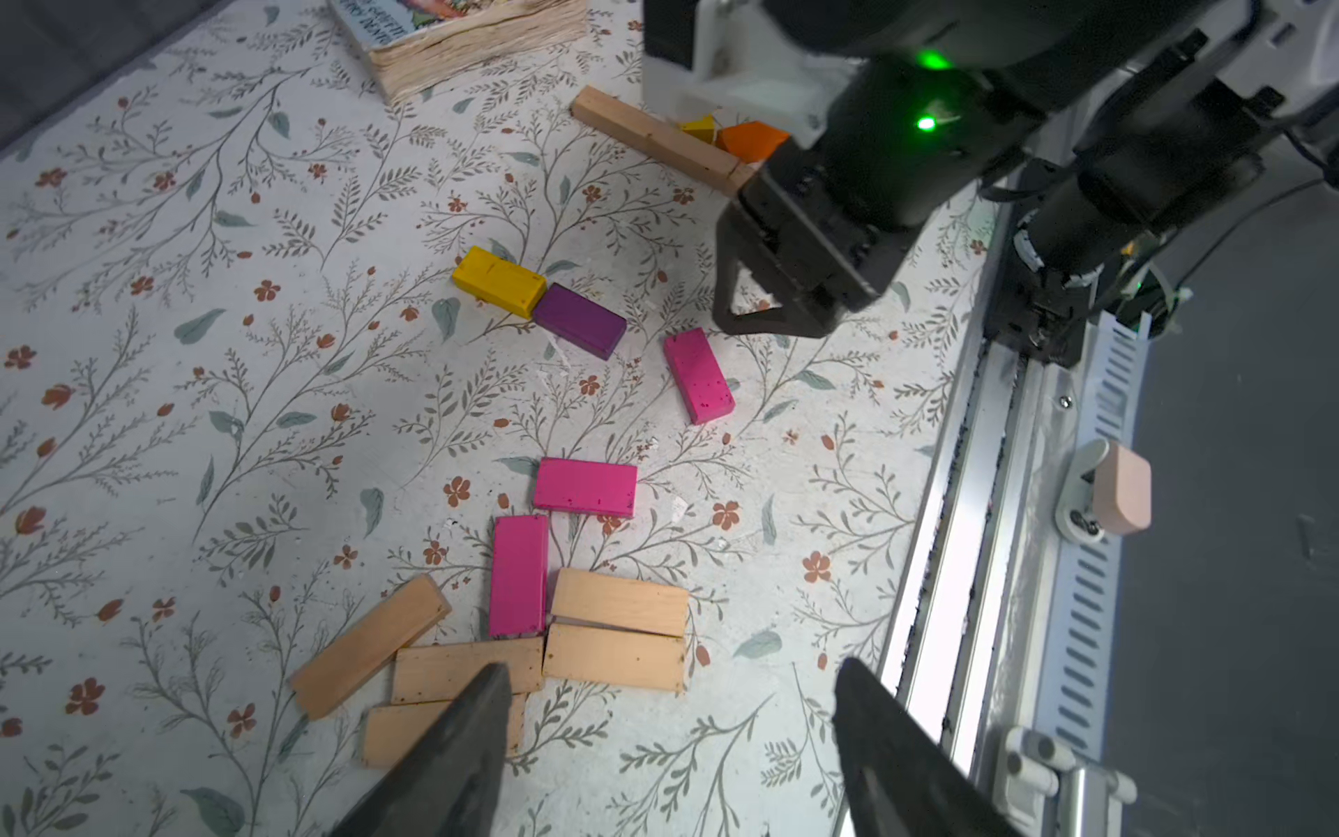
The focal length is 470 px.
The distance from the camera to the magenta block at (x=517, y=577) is 260 mm.
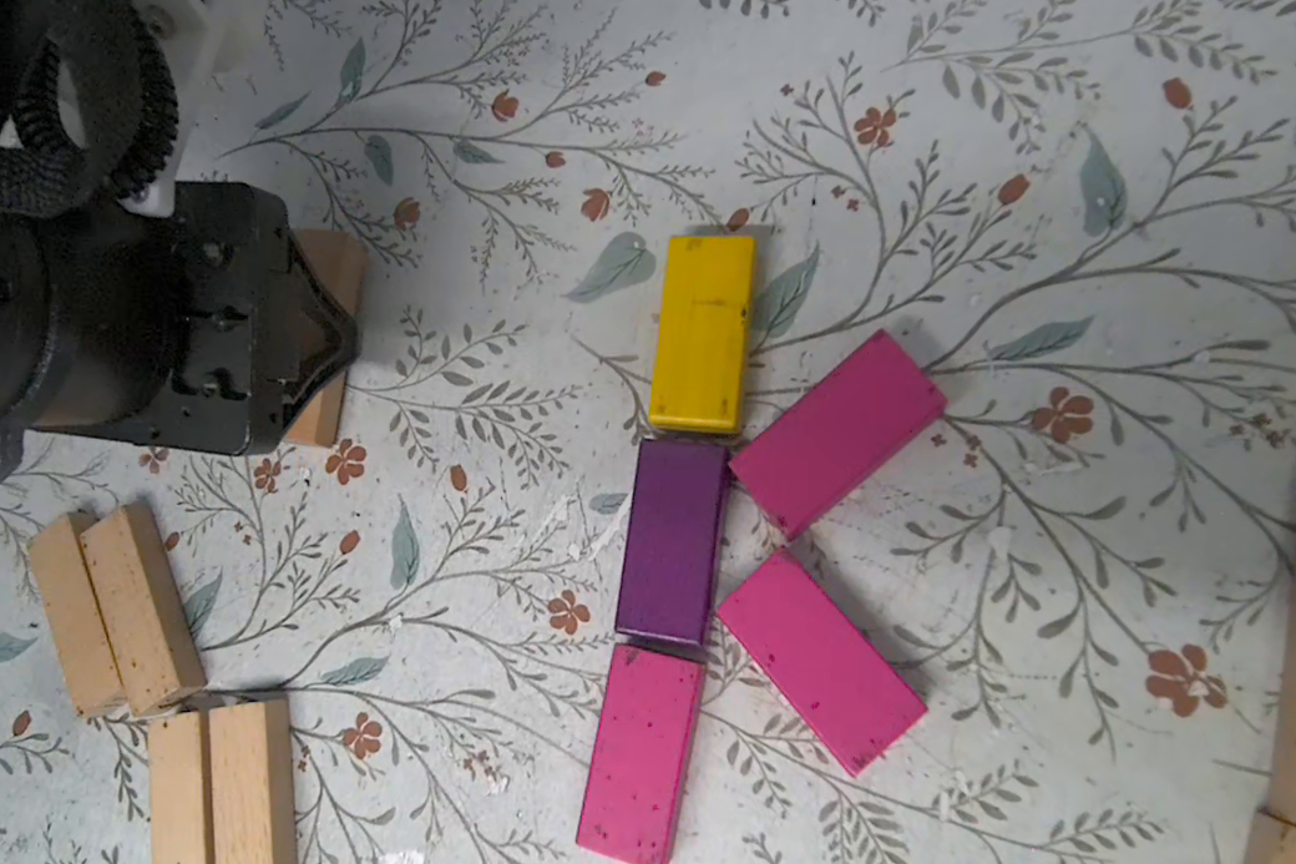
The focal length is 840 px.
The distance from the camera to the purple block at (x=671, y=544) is 268 mm.
